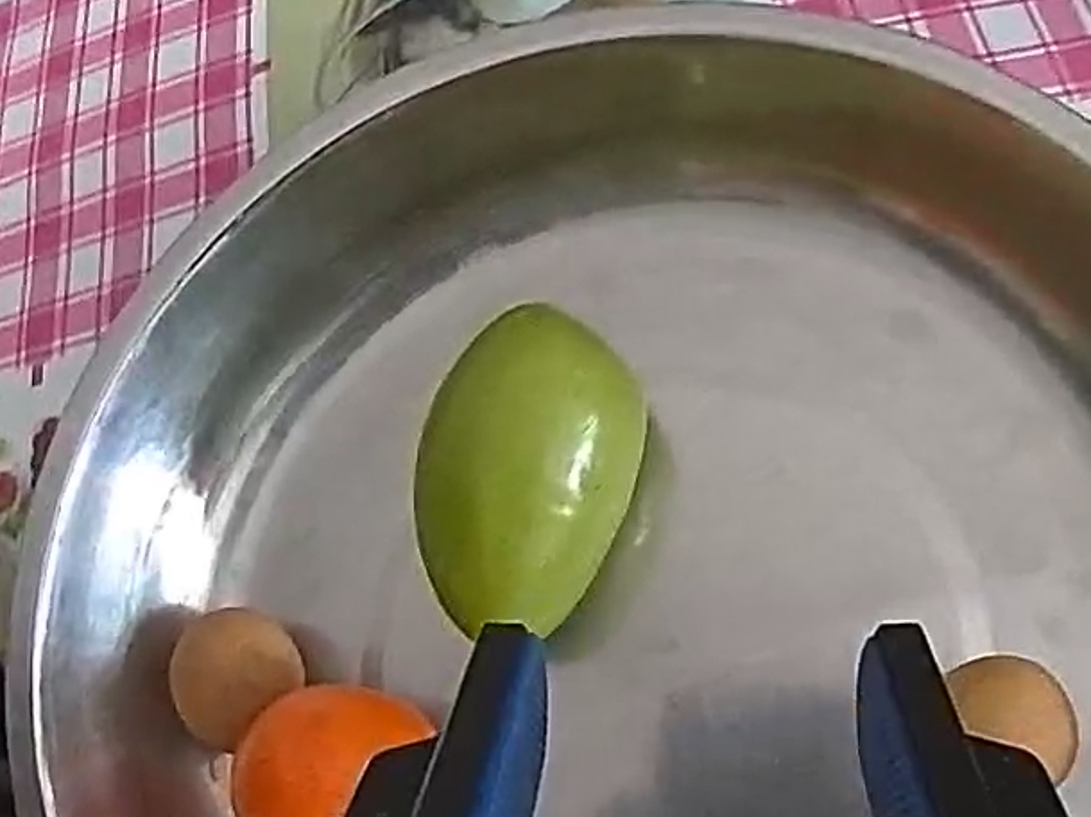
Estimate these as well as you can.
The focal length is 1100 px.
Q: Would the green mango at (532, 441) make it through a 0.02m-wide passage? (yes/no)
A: no
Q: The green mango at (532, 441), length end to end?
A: ~0.054m
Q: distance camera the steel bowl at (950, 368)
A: ~0.200m
